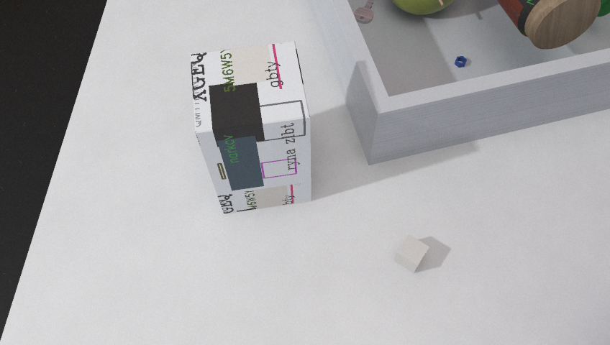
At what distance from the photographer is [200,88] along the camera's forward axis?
0.341 meters

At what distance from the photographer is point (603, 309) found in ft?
1.261

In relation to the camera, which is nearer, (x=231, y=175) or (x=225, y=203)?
(x=231, y=175)

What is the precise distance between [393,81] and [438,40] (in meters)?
0.070

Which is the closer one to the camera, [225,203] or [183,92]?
[225,203]

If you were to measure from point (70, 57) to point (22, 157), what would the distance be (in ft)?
1.045

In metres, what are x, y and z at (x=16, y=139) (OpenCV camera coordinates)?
(-0.704, -0.082, 1.272)

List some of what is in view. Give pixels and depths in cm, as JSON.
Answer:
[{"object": "key", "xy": [365, 13], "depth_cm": 52.8}]

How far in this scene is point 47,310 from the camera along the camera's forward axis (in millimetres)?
390

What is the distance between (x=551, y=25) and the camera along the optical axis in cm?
41.2

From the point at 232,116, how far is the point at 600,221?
0.306 metres

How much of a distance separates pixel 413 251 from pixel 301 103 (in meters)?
0.144

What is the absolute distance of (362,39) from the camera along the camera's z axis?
0.419 m

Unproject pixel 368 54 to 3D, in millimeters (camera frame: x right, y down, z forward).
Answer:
(50, -93, 411)

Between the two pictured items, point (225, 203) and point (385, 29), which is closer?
point (225, 203)

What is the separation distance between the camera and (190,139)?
1.520 ft

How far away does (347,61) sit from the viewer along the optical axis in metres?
0.438

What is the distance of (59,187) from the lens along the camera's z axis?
1.449 feet
